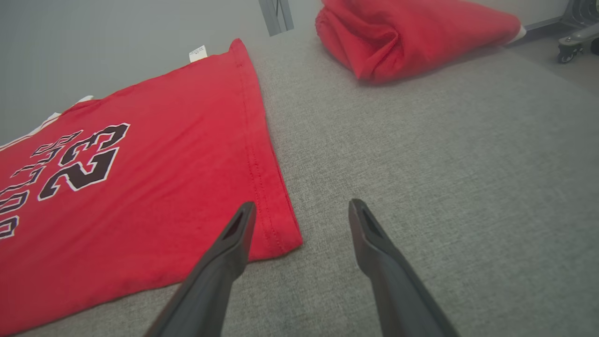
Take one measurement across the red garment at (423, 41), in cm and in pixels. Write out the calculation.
Actual size: about 16.8 cm
Opposite edges: (322, 41), (508, 41)
Apparent size = 508 - 322 = 186 px
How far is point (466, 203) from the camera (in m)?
0.117
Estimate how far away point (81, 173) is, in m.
0.199
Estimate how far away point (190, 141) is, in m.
0.188
